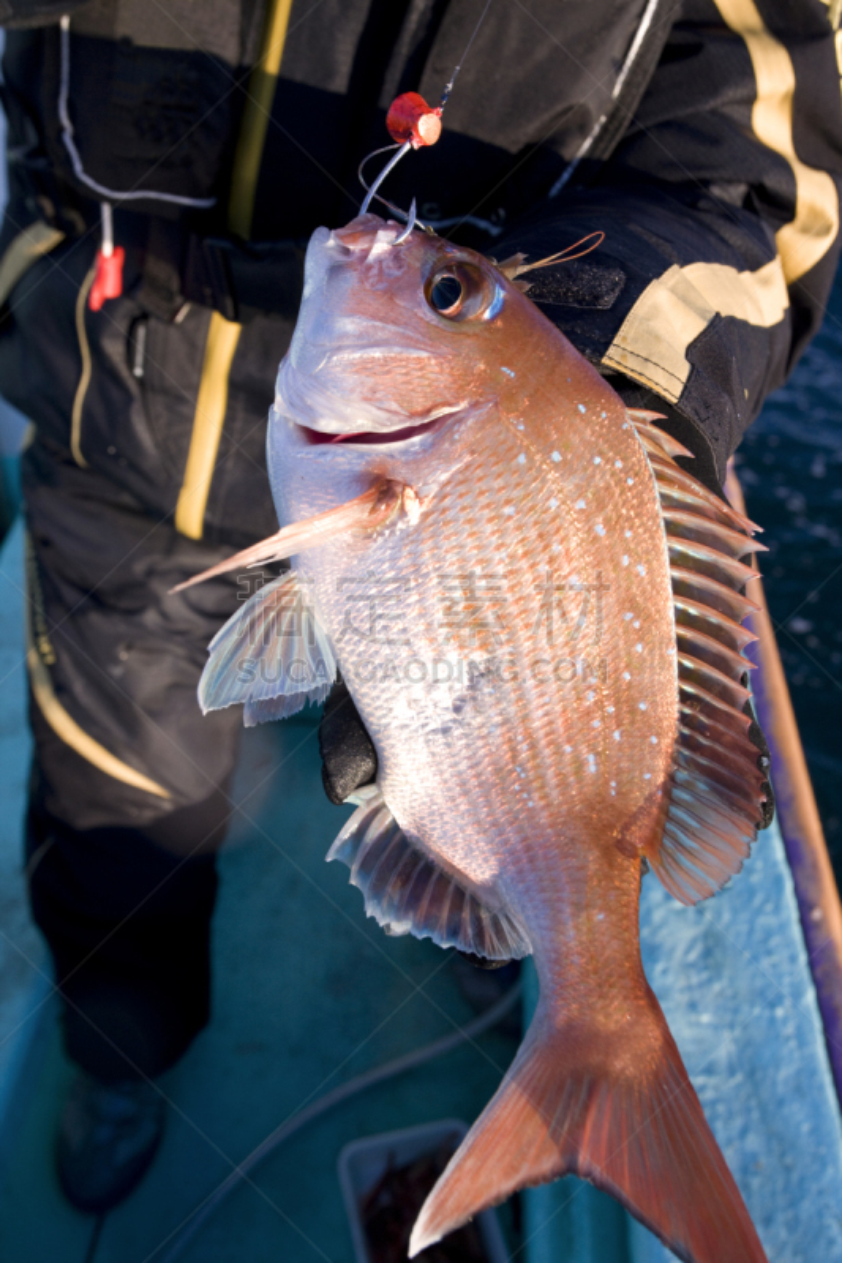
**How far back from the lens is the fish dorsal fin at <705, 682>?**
48.2 cm.

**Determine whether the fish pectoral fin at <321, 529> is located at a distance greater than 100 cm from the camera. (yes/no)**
No.

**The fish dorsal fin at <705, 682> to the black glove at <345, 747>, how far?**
22.0 cm.

